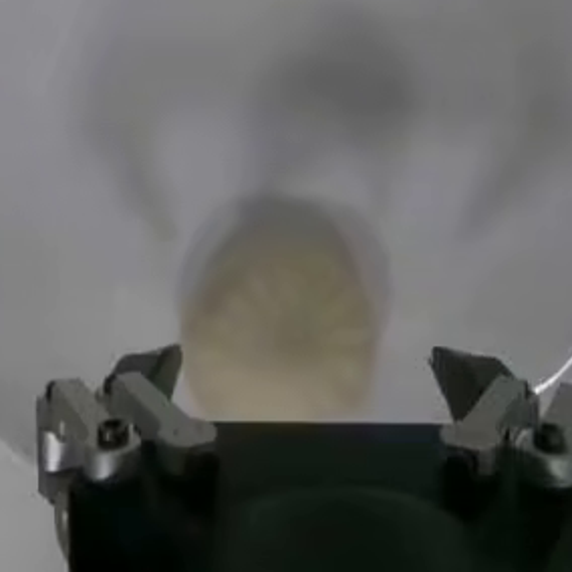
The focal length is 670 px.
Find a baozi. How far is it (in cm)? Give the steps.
Location: (280, 315)
Edge pixels: (182, 312), (375, 312)
Span in the image = 375 - 182 = 193 px
True span ≈ 8.0 cm
Distance = focal length * true span / span in the image = 670 * 8.0 / 193 = 27.8 cm
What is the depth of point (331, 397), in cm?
27.6
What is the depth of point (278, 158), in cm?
27.6
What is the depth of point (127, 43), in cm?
26.6
